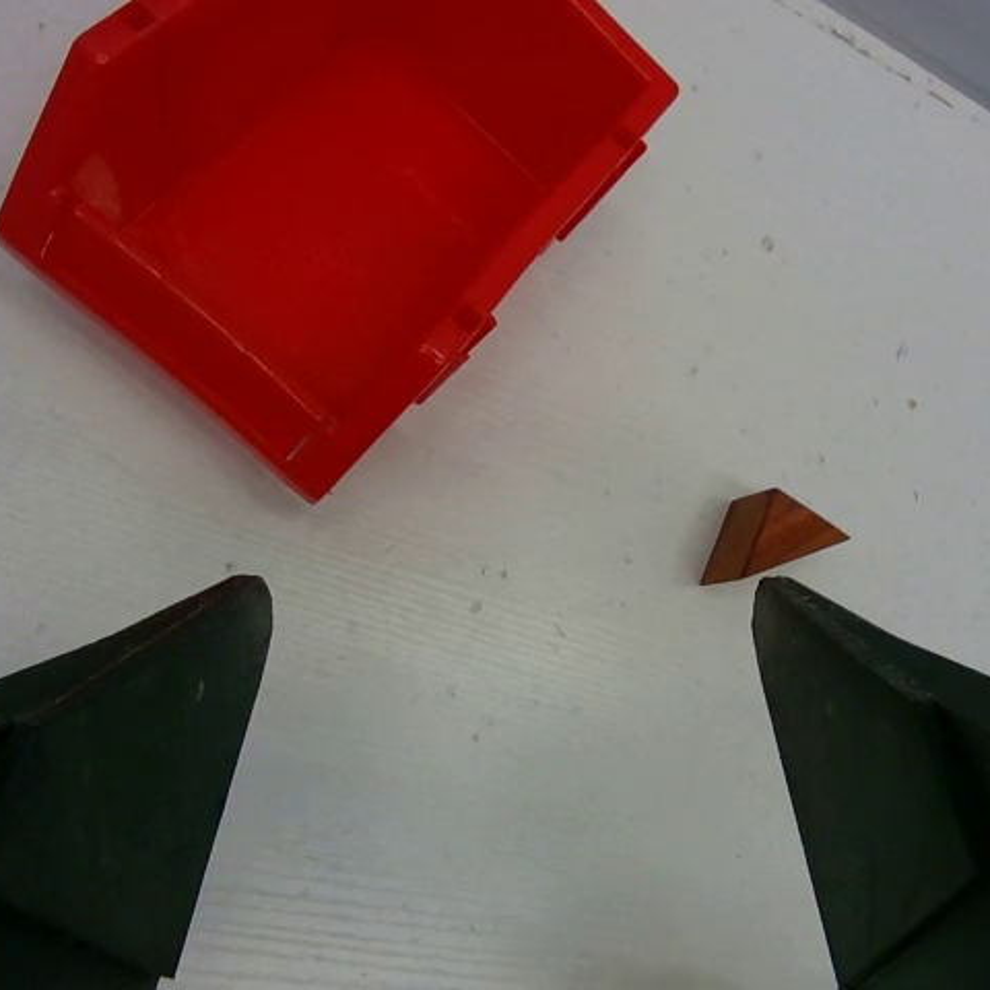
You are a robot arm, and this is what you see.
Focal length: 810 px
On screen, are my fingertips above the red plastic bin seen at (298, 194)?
no
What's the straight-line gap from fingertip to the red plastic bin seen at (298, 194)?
~21.2 cm
